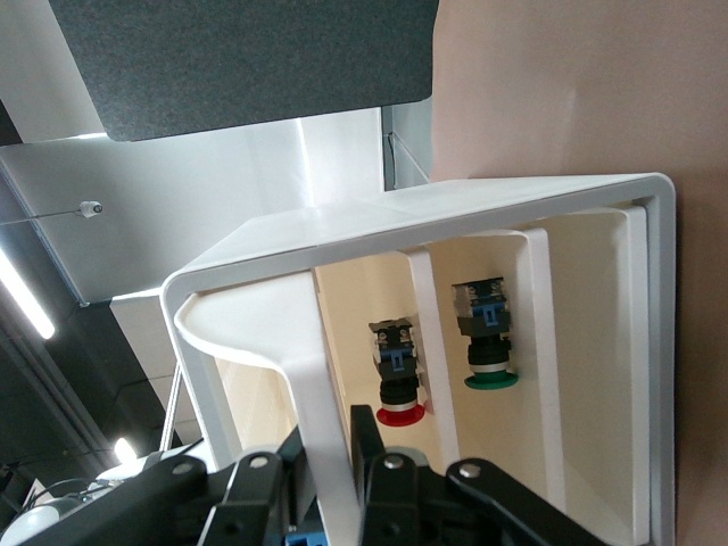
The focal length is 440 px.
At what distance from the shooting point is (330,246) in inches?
8.98

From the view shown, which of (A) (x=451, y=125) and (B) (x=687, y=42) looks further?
(A) (x=451, y=125)

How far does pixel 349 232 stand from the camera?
24.4cm

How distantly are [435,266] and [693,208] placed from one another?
15.4 centimetres

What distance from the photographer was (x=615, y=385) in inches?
12.15

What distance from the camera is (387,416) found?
33.4 centimetres

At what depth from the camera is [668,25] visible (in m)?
0.249

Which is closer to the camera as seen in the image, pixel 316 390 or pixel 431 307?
pixel 316 390

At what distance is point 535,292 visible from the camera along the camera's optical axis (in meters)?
0.257

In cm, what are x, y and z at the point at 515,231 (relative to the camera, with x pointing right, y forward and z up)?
(8.4, 24.8, 2.6)

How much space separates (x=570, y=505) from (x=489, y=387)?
0.502ft

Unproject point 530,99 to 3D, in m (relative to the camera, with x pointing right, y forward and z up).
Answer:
(0.149, 0.400, 0.163)

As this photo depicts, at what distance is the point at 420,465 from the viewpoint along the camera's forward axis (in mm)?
118

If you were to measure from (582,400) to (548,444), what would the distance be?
0.279ft

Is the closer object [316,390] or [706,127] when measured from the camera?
[316,390]

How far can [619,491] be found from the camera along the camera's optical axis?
325 mm

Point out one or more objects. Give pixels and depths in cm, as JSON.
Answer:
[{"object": "red button", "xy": [398, 403], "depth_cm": 33.7}]

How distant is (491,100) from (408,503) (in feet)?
1.536
